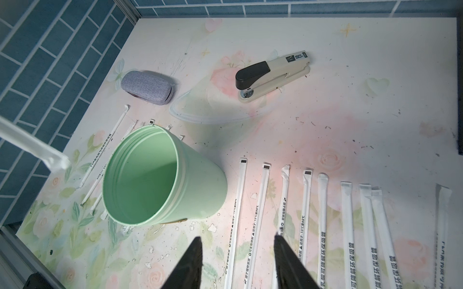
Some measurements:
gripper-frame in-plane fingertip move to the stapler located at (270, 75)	Right 0.069 meters / up 0.068 meters
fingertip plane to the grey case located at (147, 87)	0.365 meters
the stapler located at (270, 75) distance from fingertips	0.296 meters
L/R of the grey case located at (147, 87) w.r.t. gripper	Left
